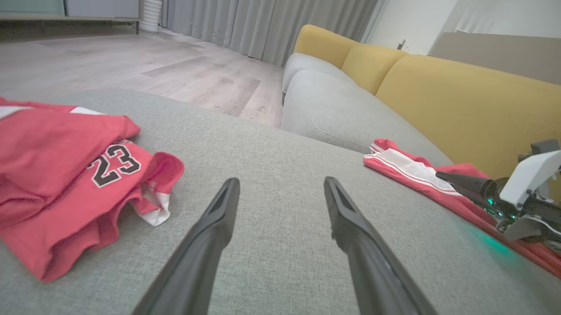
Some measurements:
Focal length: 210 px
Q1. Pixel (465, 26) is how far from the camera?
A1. approx. 56.3 in

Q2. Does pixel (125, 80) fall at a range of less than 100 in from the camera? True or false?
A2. true

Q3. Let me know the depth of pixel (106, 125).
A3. approx. 7.7 in

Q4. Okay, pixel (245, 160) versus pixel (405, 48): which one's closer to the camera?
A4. pixel (245, 160)

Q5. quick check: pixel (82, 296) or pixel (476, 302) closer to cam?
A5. pixel (82, 296)

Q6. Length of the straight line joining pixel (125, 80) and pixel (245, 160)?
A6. approx. 55.1 in

